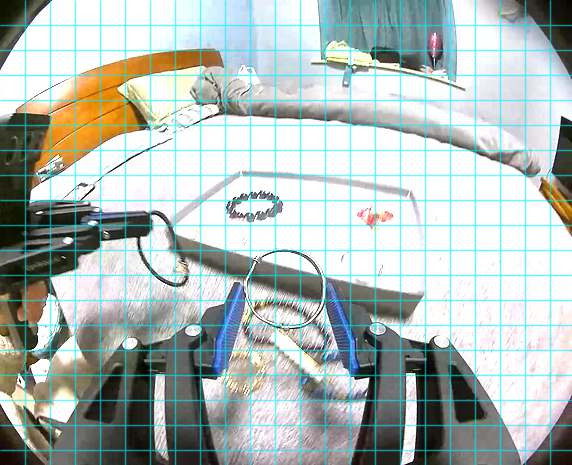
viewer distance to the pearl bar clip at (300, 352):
16 centimeters
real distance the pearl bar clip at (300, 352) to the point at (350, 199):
24 centimeters
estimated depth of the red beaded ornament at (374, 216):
28 centimeters
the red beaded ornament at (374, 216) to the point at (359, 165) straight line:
20 centimeters
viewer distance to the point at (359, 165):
43 centimeters
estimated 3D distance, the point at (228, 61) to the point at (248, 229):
212 centimeters
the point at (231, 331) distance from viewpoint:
9 centimeters
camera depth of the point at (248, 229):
29 centimeters
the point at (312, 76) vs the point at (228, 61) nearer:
the point at (228, 61)
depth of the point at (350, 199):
32 centimeters
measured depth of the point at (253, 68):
177 centimeters
